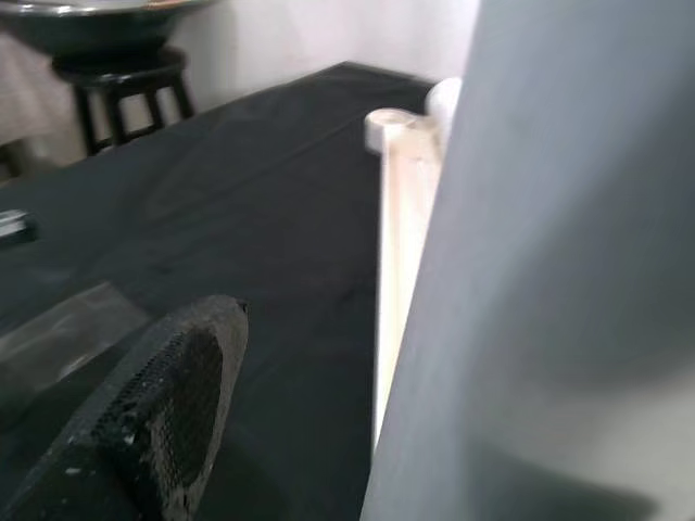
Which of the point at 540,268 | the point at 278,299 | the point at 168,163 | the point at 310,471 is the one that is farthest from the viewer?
the point at 168,163

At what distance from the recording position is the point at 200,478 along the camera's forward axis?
3.04 inches

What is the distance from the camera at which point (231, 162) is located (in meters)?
0.48

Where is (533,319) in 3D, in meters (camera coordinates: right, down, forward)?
(0.027, 0.009, 0.065)

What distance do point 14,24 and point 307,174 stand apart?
73.2 centimetres

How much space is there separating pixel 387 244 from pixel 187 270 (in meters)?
0.16

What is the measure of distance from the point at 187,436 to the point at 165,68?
943mm

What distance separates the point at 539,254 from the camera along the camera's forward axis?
63 millimetres

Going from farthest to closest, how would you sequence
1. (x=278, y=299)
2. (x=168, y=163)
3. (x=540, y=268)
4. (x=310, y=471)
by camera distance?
1. (x=168, y=163)
2. (x=278, y=299)
3. (x=310, y=471)
4. (x=540, y=268)

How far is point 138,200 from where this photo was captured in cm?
41.4

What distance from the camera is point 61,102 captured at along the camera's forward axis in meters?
1.02

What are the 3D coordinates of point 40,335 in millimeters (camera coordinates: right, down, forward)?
(-203, 53, 285)

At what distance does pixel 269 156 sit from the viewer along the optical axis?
19.36 inches

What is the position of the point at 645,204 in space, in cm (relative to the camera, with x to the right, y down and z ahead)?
(3.4, -0.6, 5.1)

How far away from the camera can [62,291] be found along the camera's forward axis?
1.041ft

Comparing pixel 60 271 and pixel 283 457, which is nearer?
pixel 283 457

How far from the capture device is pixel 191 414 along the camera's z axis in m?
0.07

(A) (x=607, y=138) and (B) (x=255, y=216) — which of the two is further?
(B) (x=255, y=216)

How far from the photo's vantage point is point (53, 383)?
259 mm

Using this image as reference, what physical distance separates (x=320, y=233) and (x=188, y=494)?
317mm

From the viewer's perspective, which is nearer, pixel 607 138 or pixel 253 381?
pixel 607 138

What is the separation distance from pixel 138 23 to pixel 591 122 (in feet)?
3.08
